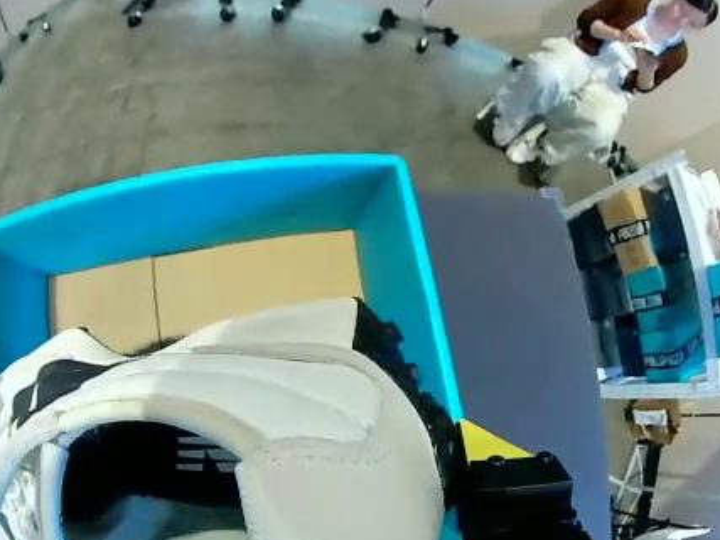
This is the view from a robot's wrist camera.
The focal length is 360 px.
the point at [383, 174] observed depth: 0.256 meters
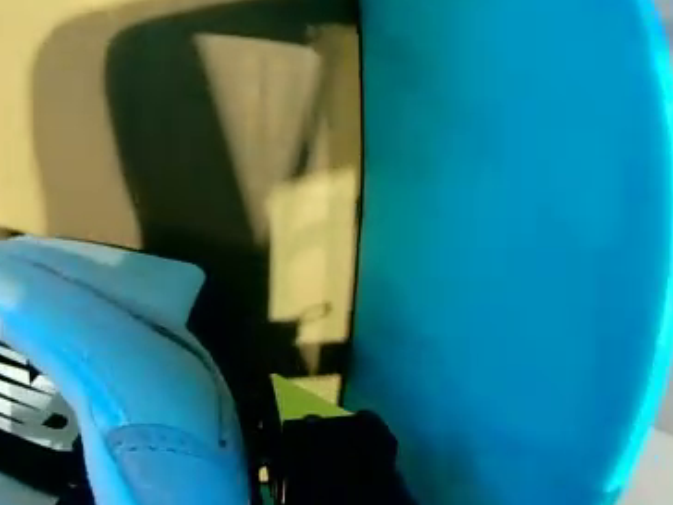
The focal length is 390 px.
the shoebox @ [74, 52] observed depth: 0.126 meters
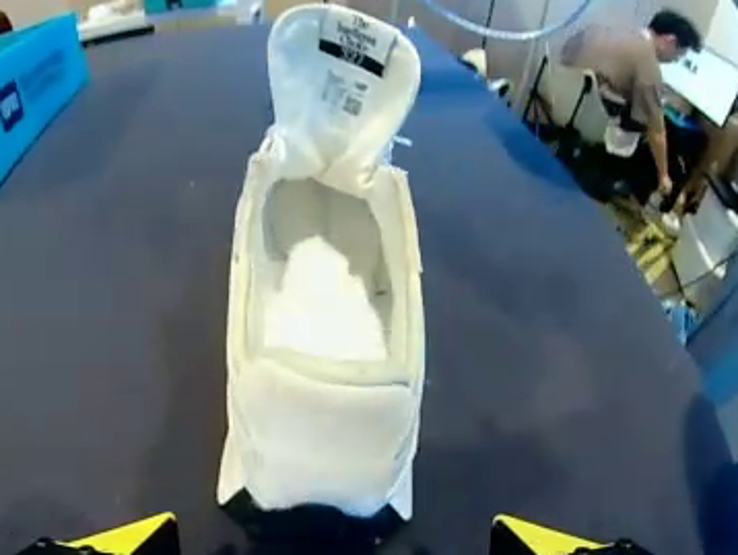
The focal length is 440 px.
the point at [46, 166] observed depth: 0.380 meters
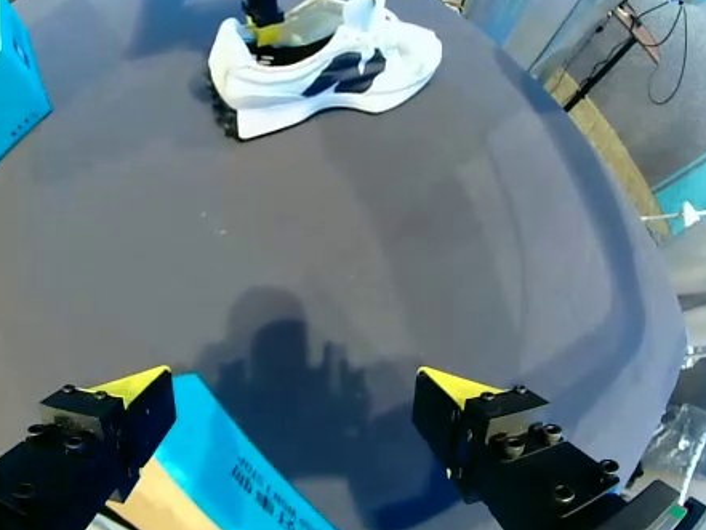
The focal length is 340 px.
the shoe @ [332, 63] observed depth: 0.303 meters
